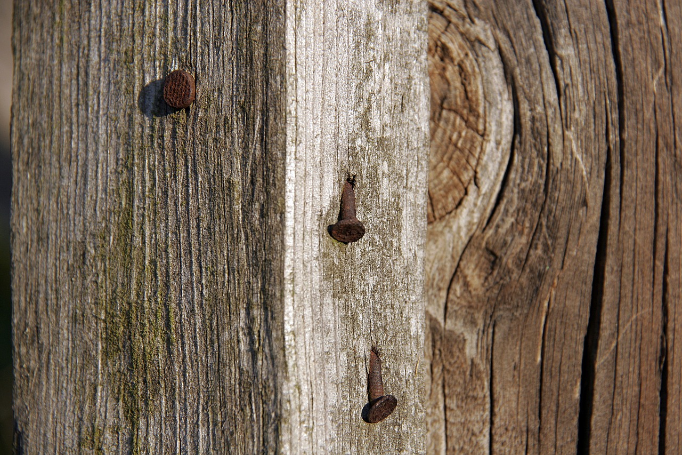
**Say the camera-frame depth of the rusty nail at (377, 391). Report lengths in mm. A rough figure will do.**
157 mm

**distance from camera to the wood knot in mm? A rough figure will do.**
188 mm

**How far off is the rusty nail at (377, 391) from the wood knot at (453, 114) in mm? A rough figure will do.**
90 mm

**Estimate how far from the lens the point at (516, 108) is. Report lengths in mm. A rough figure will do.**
190 mm

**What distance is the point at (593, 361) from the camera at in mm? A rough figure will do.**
196 mm

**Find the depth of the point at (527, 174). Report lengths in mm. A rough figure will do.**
190 mm

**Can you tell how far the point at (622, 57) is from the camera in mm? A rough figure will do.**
197 mm

